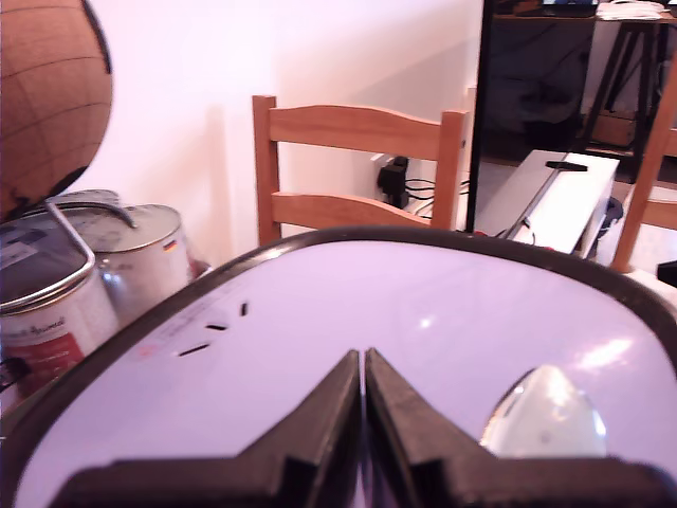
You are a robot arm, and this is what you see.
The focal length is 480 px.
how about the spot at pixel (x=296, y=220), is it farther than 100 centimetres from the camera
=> no
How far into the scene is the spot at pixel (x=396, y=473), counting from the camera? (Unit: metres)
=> 0.086 metres
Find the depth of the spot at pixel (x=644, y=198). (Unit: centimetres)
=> 85.6 centimetres
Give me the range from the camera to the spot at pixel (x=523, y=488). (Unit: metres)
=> 0.053 metres
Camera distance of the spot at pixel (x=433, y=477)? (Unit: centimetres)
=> 6.0 centimetres
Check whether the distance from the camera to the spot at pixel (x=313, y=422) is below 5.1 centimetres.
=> no
